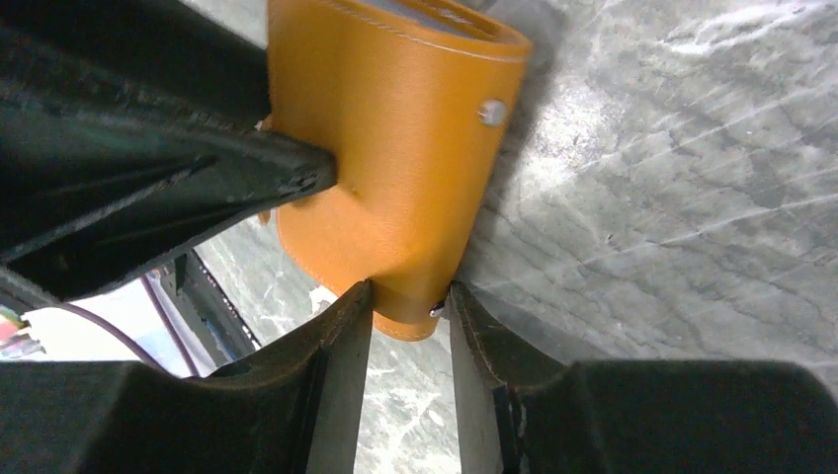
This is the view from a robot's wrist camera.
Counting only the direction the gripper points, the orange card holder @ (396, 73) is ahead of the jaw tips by 1.2 cm.
